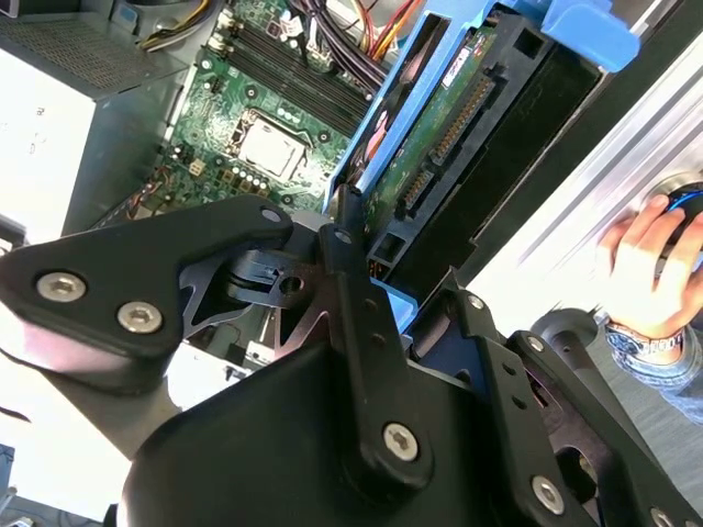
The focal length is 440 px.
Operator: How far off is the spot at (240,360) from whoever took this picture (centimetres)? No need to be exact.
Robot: 35 cm
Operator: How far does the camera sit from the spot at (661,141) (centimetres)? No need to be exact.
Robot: 40 cm
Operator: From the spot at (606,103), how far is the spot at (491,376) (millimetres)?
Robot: 201 mm
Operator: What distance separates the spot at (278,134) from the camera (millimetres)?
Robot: 397 mm
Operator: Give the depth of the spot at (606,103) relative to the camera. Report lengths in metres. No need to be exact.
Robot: 0.23 m
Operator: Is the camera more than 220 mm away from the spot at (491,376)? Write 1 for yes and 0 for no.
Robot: 0
